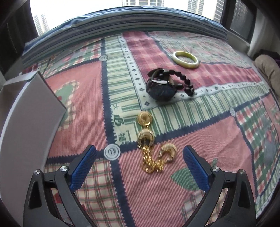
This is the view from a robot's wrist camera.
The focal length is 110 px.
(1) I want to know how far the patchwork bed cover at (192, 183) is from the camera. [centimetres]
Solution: about 11.4 centimetres
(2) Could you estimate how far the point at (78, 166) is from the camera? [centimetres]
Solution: about 7.2 centimetres
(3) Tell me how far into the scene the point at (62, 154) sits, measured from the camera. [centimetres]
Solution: about 13.3 centimetres
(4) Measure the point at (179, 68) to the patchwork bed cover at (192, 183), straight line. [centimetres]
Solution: about 23.9 centimetres
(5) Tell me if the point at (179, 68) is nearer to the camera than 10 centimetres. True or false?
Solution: false
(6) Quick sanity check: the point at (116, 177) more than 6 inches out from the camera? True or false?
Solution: false
